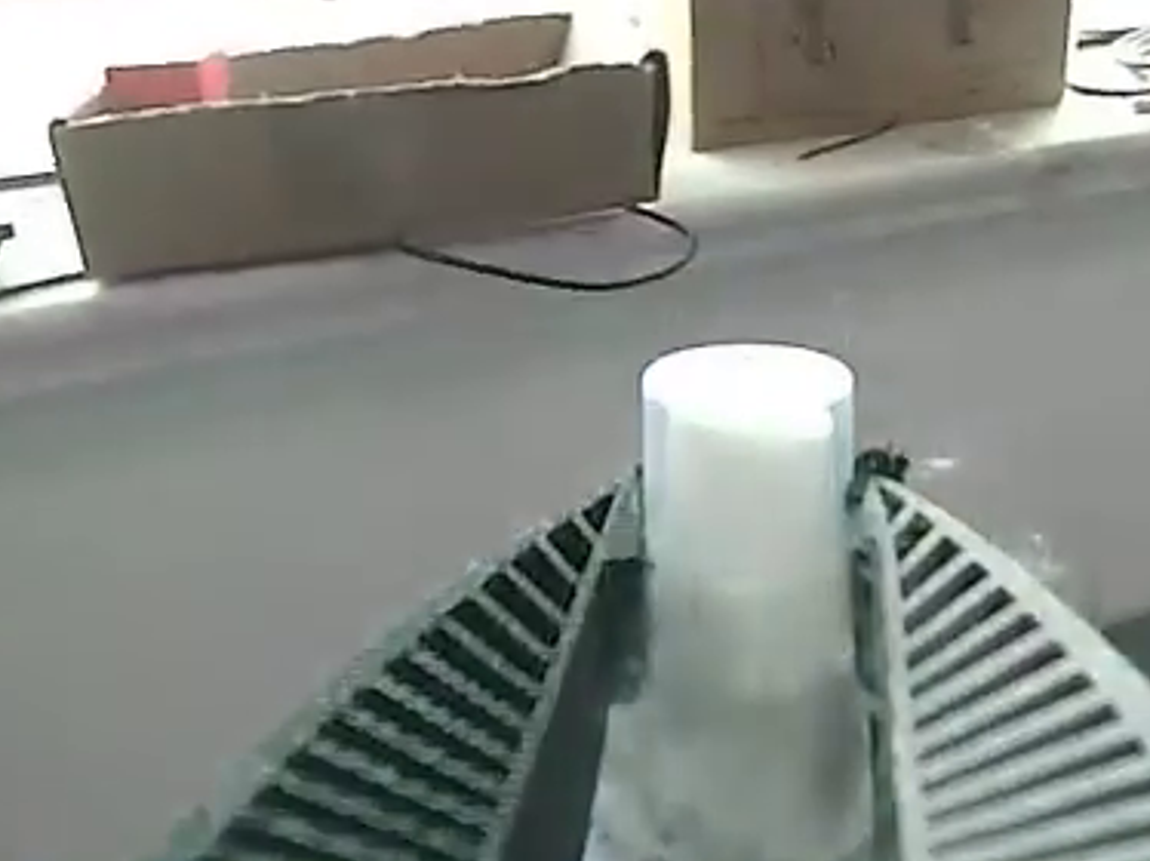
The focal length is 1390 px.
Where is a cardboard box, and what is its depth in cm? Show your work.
Location: (456, 133)
Opposite edges: (63, 183), (664, 105)
Apparent span = sqrt((664 - 63)^2 + (183 - 105)^2) = 606 px
True span: about 17.5 cm
Depth = focal length * true span / apparent span = 1390 * 17.5 / 606 = 40.1 cm
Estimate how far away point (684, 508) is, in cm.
12.9
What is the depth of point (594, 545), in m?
0.128
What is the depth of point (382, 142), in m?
0.415
